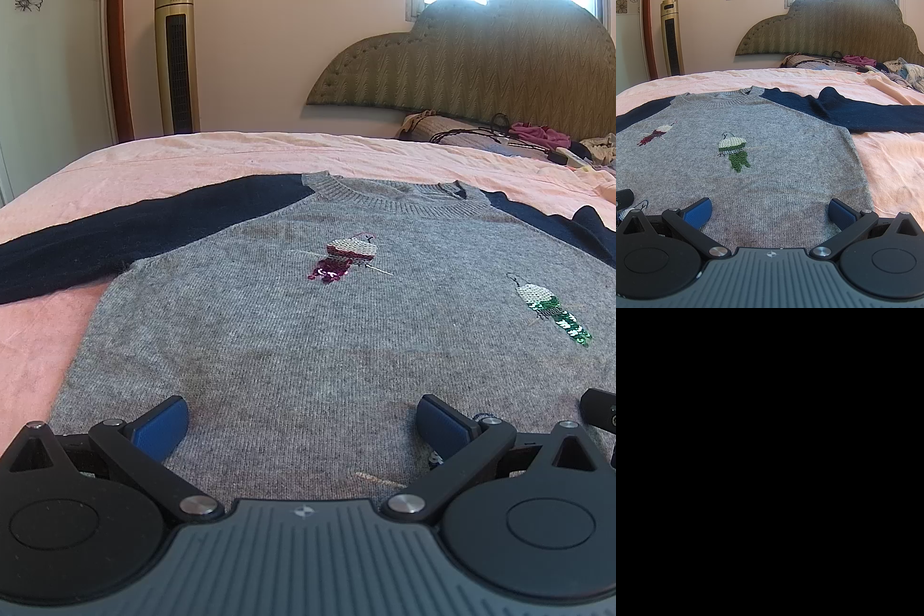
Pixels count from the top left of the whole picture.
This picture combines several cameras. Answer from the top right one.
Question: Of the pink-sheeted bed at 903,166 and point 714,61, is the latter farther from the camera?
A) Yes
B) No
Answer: A

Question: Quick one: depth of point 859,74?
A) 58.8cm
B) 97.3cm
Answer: A

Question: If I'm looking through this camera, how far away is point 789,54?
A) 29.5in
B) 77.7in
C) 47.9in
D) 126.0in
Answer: C

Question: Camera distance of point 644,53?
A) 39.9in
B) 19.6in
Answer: A

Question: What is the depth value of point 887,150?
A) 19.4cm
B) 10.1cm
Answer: A

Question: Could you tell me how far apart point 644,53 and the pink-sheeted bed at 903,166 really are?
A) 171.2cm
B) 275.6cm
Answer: A

